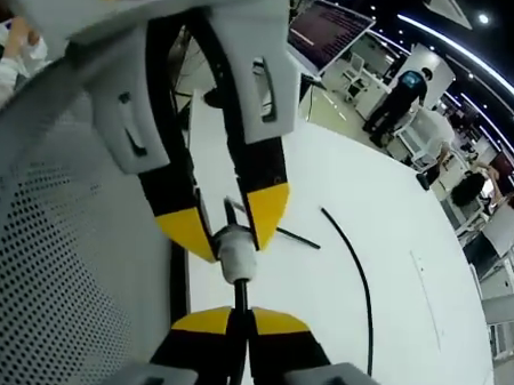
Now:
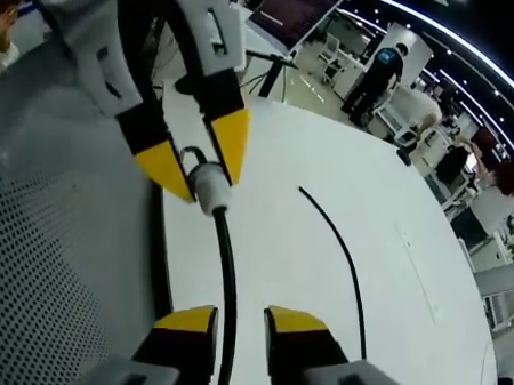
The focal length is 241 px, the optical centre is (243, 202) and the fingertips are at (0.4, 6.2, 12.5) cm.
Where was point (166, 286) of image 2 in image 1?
[184, 288]
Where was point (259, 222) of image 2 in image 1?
[281, 240]
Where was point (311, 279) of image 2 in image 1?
[326, 299]
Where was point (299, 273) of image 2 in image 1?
[316, 293]
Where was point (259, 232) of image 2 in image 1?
[280, 250]
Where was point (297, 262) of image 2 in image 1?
[314, 281]
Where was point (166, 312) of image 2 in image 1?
[183, 312]
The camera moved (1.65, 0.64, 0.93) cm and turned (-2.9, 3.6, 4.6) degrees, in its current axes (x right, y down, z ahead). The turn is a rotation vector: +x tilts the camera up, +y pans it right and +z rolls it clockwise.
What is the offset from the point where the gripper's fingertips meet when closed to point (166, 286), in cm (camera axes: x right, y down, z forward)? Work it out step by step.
Match in image 1: (184, 288)
Lens distortion: too large to triangulate
Depth ≈ 26.8 cm
Right of the camera ≈ -9.4 cm
Down from the camera ≈ 10.1 cm
Offset = (right, down, depth) - fingertips = (-9.4, 10.1, 26.8) - (0.4, 6.2, 12.5) = (-9.8, 3.9, 14.3) cm
Would the fingertips close on that exact spot? no
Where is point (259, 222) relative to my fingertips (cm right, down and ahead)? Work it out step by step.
Match in image 1: (281, 240)
Lens distortion: small
Without the rotation = (281, 240) rotated by (2.9, -3.6, -4.6) degrees = (268, 225)
Parallax in x = 268 - 259 = 9 px, too small to triangulate
Depth ≈ 38.1 cm
Right of the camera = (x - centre x) · depth / focal length = (259 - 243) · 38.1 / 241 = 2.5 cm
Down from the camera = (y - centre y) · depth / focal length = (222 - 202) · 38.1 / 241 = 3.2 cm
Offset = (right, down, depth) - fingertips = (2.5, 3.2, 38.1) - (0.4, 6.2, 12.5) = (2.1, -3.0, 25.6) cm
Would the fingertips close on that exact spot? no
